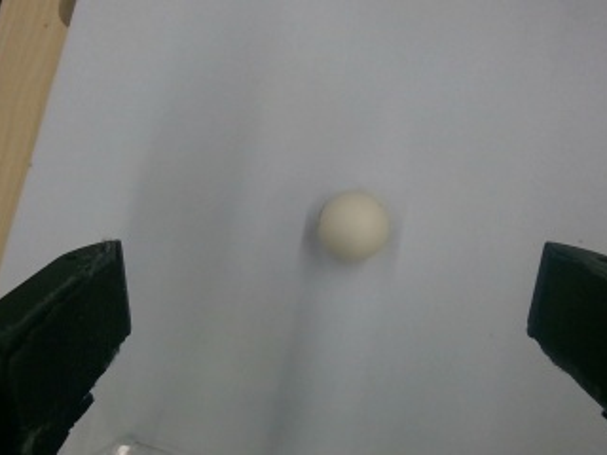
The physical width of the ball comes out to 3.9 cm.
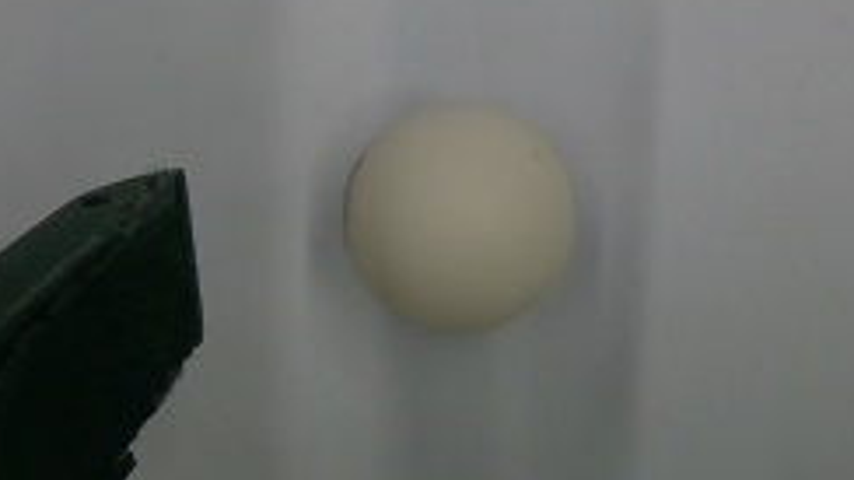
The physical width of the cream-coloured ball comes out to 3.9 cm.
